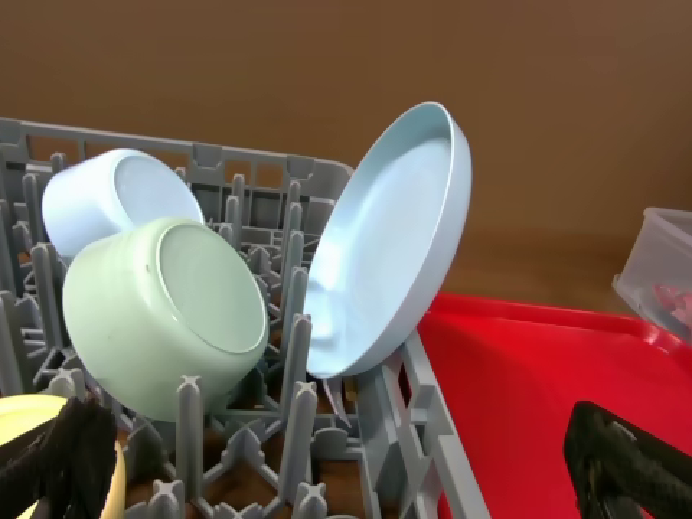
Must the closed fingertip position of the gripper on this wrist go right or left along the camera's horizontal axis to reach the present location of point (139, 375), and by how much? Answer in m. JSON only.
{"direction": "left", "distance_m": 0.096}

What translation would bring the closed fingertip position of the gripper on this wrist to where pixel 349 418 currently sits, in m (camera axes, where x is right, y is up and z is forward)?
(0.004, -0.068, 0.203)

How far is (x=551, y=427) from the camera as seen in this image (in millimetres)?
344

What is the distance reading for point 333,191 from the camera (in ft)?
1.616

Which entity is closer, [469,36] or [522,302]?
[522,302]

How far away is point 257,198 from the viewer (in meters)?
0.492

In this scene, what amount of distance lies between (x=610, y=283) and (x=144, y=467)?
555 millimetres

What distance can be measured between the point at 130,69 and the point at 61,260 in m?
0.313

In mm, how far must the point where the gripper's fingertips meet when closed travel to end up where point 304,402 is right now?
124

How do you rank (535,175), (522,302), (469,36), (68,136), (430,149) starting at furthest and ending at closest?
(535,175)
(469,36)
(522,302)
(68,136)
(430,149)

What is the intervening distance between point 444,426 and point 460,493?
0.035 meters

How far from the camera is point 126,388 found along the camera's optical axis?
0.220 metres

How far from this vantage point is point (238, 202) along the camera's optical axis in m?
0.466

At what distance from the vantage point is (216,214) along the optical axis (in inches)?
19.56

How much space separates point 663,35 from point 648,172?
18.7 cm

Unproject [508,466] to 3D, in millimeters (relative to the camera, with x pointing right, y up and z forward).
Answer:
(107, -136, 307)

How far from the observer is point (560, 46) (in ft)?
1.883

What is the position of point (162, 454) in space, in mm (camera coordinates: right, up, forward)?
(-100, -106, 251)

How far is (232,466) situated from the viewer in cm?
26.2

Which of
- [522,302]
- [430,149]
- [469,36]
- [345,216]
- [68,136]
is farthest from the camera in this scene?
[469,36]

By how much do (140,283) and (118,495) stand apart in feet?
0.325

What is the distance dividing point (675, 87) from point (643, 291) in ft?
0.990

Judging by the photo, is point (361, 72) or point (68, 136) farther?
point (361, 72)

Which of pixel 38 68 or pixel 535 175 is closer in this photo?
pixel 38 68

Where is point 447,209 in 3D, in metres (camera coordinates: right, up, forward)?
(0.047, 0.023, 0.218)

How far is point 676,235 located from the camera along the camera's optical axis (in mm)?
475

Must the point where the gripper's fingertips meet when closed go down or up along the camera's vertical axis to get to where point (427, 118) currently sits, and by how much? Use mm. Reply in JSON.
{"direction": "up", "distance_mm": 125}
